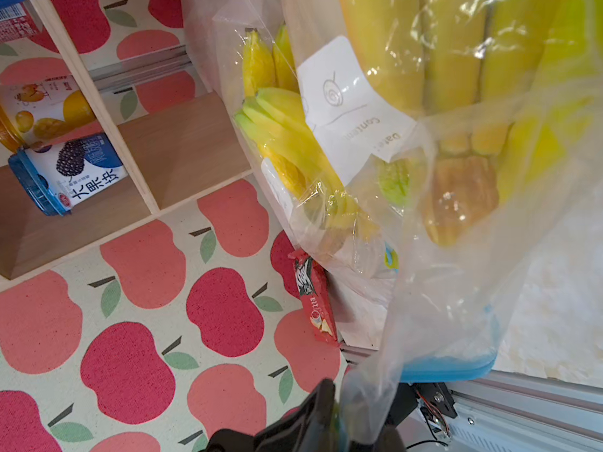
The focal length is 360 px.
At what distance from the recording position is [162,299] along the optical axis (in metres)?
0.808

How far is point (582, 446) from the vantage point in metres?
0.279

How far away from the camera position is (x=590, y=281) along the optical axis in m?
0.213

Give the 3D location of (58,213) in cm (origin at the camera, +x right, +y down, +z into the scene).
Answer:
(-33.6, -1.5, 57.0)

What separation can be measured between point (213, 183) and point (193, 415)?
0.447 m

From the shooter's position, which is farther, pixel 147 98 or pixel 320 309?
pixel 147 98

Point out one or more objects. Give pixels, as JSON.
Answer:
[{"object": "zip-top bag", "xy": [450, 279]}]

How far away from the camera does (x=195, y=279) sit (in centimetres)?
83.3

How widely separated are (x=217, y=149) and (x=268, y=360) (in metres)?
0.440

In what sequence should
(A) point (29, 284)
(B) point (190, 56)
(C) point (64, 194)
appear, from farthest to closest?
(B) point (190, 56), (A) point (29, 284), (C) point (64, 194)

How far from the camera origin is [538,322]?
0.268 m

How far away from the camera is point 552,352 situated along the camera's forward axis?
26.7 centimetres

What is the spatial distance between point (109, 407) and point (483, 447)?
2.230 feet

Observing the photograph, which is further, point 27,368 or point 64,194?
point 27,368

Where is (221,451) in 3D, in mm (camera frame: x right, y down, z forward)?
(-31, 84, 147)

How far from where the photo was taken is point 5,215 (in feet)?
2.119

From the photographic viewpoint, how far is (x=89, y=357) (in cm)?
75.6

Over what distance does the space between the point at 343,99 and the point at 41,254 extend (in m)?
0.632
